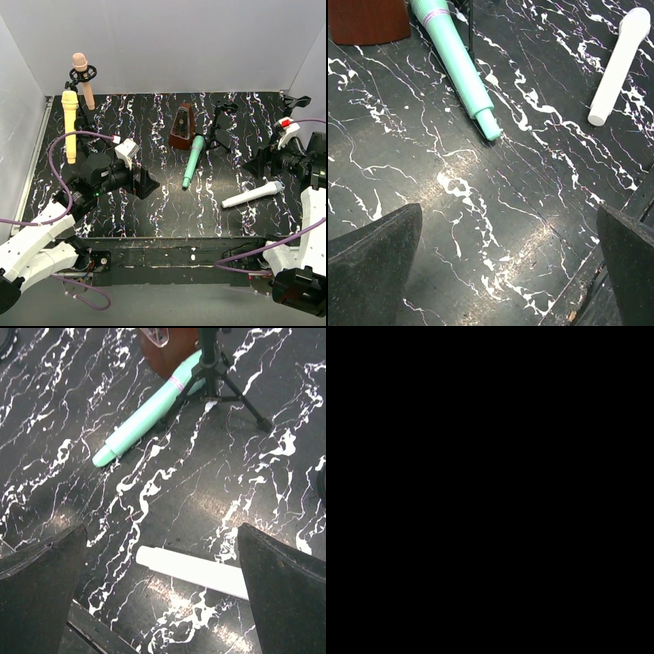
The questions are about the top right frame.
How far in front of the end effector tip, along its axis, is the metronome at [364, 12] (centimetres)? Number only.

26.8

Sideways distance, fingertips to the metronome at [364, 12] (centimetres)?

left by 16.4

